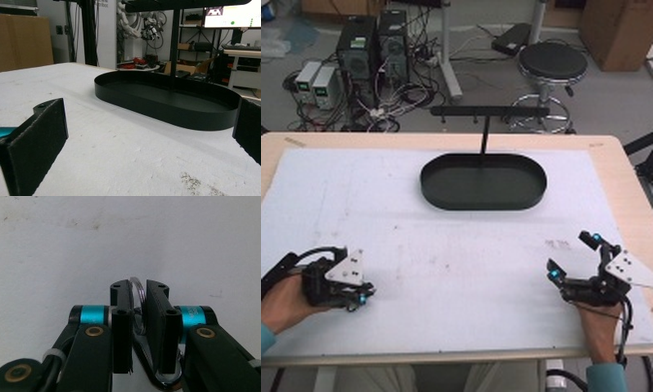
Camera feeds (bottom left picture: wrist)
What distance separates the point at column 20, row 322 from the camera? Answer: about 13.2cm
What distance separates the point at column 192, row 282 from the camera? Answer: about 12.8cm
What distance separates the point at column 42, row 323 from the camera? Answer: about 13.0cm
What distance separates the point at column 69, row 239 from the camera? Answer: about 14.1cm
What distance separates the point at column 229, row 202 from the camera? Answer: about 13.6cm
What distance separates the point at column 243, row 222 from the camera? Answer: about 13.3cm
